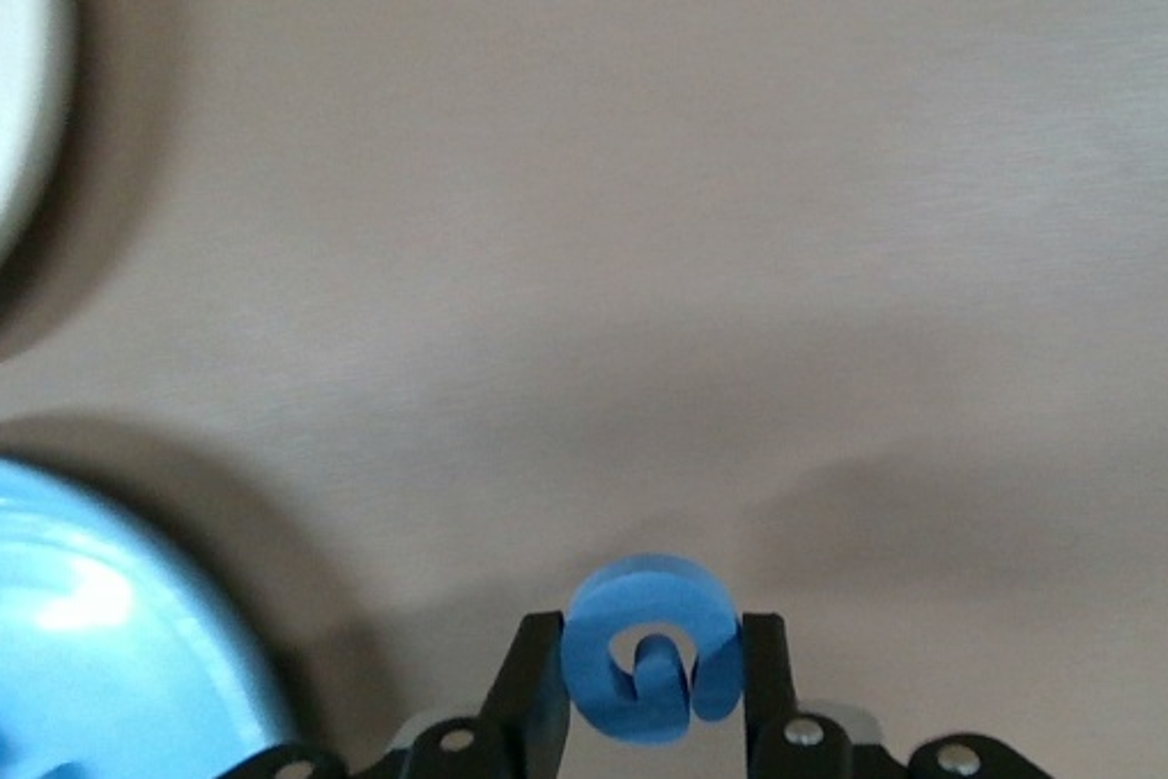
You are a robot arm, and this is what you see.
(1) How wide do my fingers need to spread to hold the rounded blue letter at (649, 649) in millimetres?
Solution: 30 millimetres
